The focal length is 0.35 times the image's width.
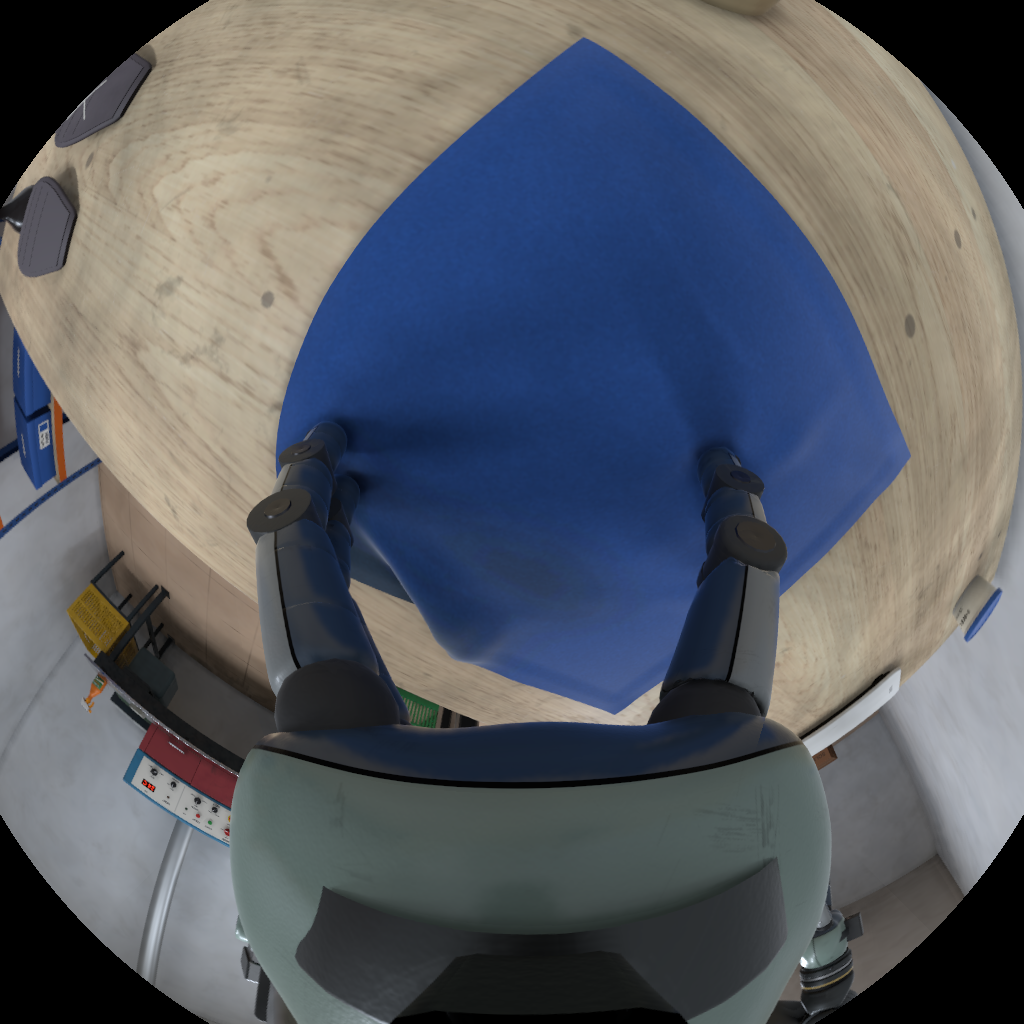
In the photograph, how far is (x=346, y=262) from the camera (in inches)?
3.65

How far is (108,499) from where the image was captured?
114.7 centimetres

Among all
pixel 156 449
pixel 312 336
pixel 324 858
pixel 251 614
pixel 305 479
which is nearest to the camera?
pixel 324 858

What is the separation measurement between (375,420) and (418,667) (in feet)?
0.50

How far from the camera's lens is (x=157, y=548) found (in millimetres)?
1297

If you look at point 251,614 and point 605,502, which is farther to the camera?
point 251,614

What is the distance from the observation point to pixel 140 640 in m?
1.56

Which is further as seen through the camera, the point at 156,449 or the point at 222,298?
the point at 156,449

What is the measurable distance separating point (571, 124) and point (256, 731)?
3.23 m

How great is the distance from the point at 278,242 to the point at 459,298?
0.08 metres

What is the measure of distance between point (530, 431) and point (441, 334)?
0.05 meters

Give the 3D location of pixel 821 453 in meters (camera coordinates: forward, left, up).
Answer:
(0.122, -0.145, 0.027)

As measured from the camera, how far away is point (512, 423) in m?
0.12

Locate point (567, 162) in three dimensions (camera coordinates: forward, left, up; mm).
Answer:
(76, -18, 114)

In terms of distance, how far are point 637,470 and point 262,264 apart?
0.17 metres

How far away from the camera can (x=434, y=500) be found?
14.0cm

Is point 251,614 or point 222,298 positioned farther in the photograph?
point 251,614

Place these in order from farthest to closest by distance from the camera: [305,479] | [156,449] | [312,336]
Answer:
1. [156,449]
2. [312,336]
3. [305,479]

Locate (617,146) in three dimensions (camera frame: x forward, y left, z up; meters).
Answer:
(0.071, -0.035, 0.122)

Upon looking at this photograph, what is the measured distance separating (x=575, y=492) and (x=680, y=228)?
0.11 m

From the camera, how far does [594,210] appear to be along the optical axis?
85 millimetres

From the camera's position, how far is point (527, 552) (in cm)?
15.2

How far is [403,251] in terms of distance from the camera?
0.09 metres
